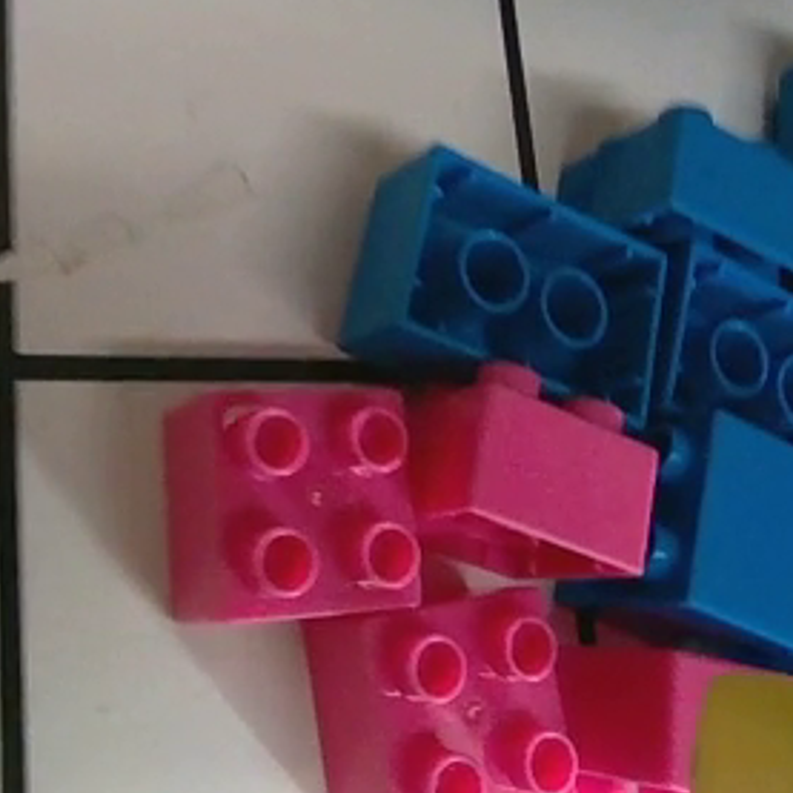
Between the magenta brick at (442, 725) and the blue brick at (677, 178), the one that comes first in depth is the magenta brick.
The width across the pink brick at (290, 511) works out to 3.4 centimeters.
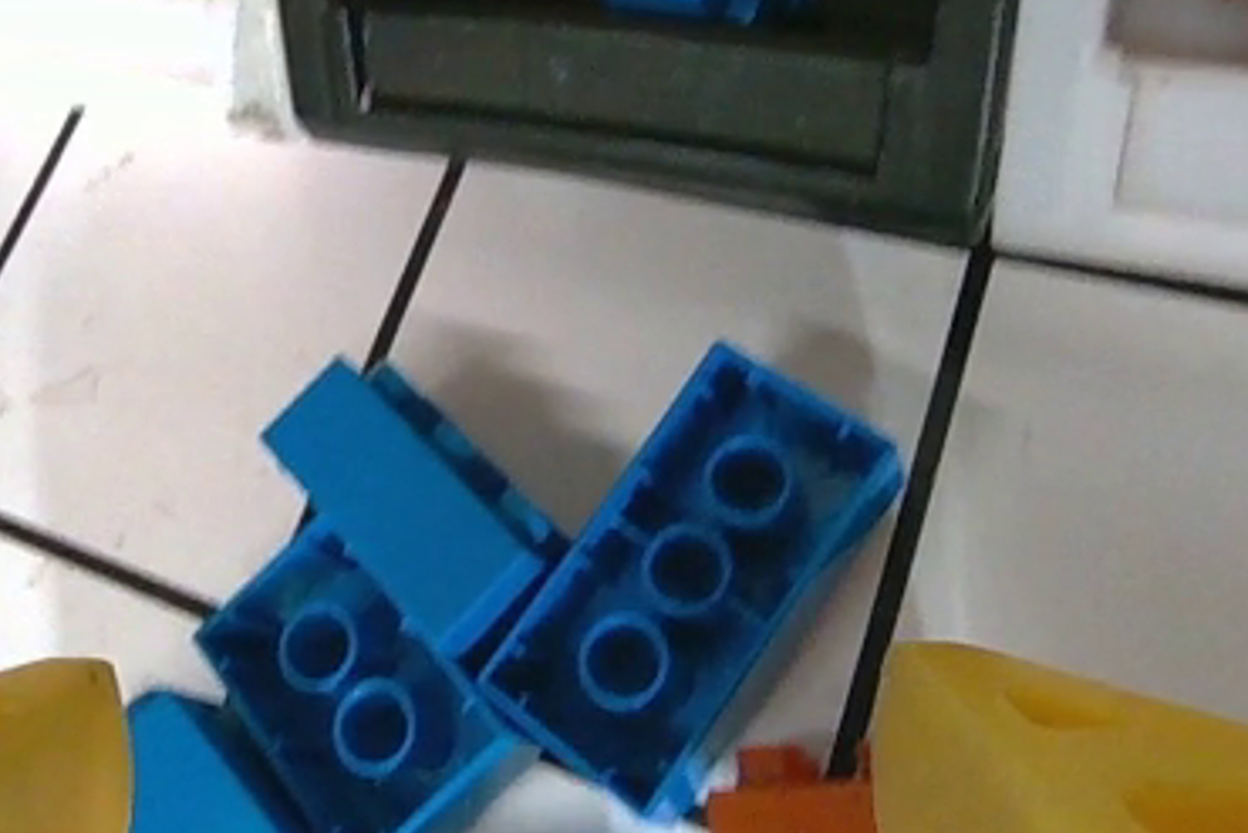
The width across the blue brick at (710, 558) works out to 3.3 centimeters.
